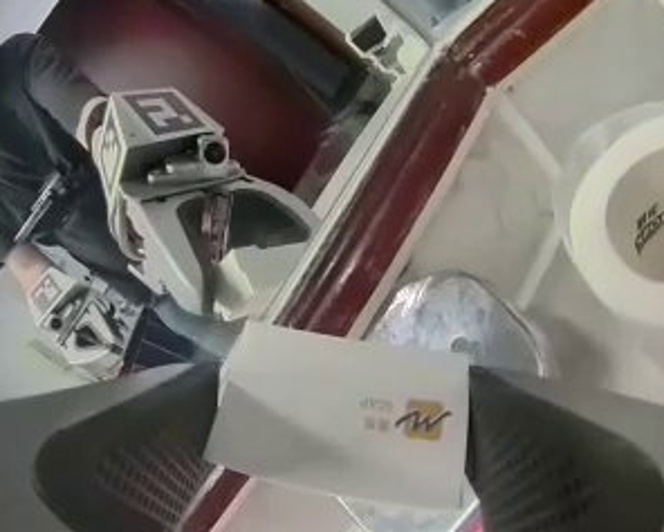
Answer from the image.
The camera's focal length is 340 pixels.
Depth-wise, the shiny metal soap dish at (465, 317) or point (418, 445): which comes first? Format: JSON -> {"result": "point (418, 445)"}
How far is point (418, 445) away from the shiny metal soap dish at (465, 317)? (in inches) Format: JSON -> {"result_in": 2.2}
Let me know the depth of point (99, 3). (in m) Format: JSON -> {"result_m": 0.933}
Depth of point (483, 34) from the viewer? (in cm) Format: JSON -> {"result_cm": 12.4}
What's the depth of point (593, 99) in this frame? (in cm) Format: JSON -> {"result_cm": 13.2}
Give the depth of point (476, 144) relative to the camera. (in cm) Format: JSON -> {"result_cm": 14.9}
